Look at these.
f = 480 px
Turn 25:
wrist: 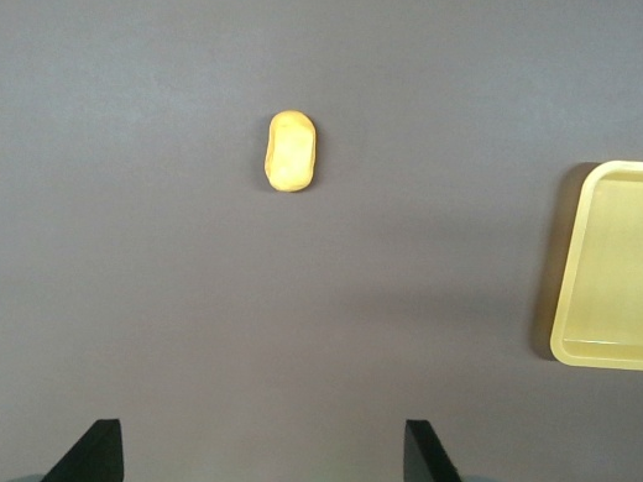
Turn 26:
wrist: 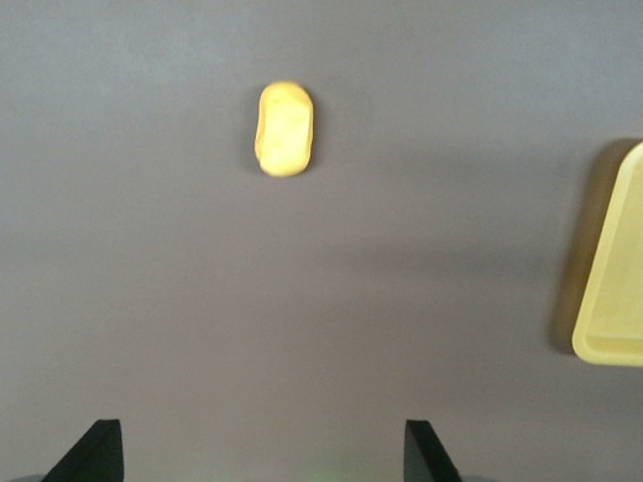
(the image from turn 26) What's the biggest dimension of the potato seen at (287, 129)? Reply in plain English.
It's about 9.2 cm long.

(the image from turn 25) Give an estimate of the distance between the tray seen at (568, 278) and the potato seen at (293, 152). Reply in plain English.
~37.8 cm

